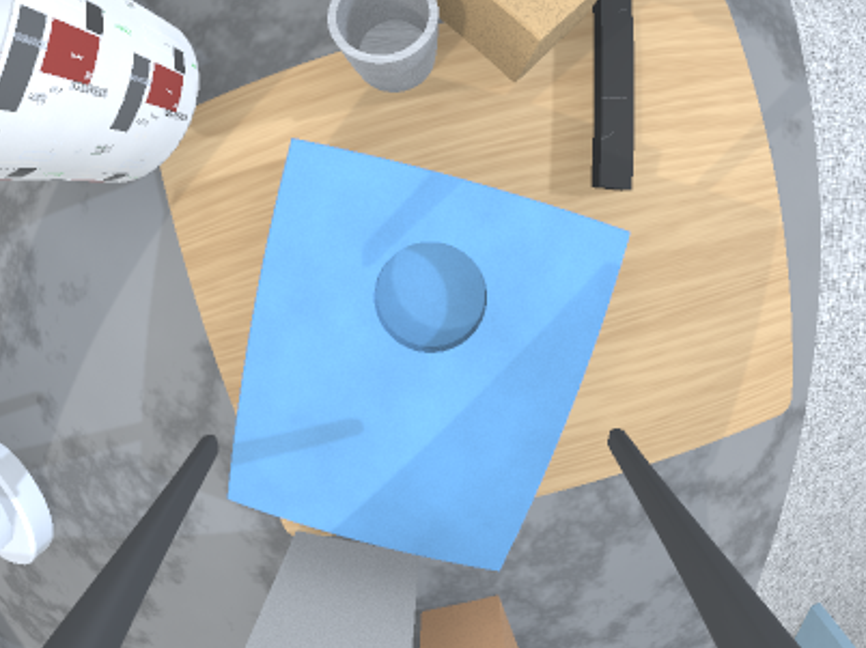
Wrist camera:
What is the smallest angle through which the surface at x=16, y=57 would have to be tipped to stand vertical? ~0°.
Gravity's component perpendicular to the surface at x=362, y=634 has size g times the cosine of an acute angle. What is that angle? ~90°.
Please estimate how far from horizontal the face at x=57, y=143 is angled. ~90°.
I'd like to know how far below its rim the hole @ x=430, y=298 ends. ~0.7 centimetres.
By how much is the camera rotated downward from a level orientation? ~77°.
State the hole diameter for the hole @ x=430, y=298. ~3.4 centimetres.
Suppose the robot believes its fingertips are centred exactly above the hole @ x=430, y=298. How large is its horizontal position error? ~2.8 centimetres.
